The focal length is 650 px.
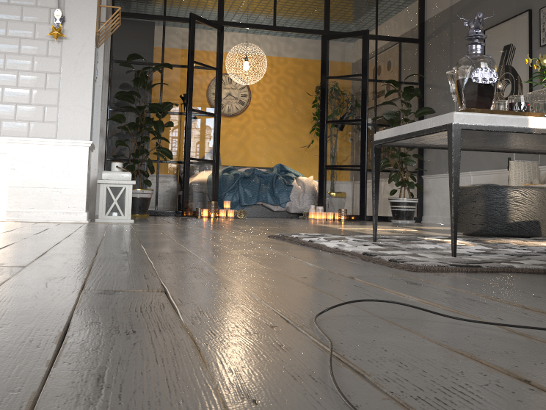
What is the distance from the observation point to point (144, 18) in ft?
24.7

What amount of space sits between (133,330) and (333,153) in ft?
23.6

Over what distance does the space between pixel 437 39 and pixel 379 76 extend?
84cm

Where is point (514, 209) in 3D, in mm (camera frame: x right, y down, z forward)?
(1547, 28, 4201)

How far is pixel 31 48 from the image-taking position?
460 centimetres

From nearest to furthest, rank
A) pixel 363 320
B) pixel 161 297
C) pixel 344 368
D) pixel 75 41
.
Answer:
1. pixel 344 368
2. pixel 363 320
3. pixel 161 297
4. pixel 75 41

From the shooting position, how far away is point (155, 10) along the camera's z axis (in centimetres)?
756

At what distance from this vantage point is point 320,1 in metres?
8.04

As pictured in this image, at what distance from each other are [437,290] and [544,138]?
1.37 metres

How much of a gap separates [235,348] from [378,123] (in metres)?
7.65

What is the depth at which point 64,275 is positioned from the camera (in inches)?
58.2

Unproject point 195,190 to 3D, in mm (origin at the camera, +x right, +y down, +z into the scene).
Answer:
(-880, -165, 7387)

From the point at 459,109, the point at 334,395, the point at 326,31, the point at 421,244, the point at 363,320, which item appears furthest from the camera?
the point at 326,31

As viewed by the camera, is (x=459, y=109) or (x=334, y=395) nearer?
(x=334, y=395)

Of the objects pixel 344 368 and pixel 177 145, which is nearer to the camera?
pixel 344 368

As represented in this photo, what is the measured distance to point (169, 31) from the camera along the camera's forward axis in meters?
7.61

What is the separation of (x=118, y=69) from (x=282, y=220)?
2.59 metres

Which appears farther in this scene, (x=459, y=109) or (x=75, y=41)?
(x=75, y=41)

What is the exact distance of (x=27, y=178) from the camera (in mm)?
4628

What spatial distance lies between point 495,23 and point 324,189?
2.75 meters

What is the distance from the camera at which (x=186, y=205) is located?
725 centimetres

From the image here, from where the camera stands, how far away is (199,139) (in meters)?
7.43

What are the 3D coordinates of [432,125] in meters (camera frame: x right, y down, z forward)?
(0.58, -0.29, 2.35)
